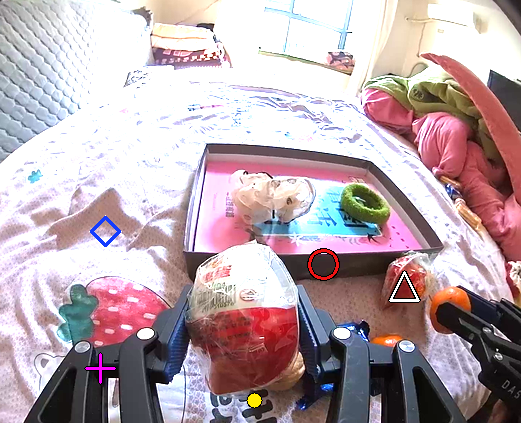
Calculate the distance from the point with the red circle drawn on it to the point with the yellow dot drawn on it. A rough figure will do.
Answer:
approximately 126 millimeters
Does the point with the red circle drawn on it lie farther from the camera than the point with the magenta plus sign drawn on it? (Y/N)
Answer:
Y
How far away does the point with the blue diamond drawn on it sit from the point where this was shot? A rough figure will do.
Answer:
approximately 208 millimeters
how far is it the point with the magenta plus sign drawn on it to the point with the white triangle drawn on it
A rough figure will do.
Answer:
approximately 218 millimeters
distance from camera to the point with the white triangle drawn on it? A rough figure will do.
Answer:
approximately 162 millimeters
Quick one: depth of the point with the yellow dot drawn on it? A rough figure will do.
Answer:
approximately 114 millimeters
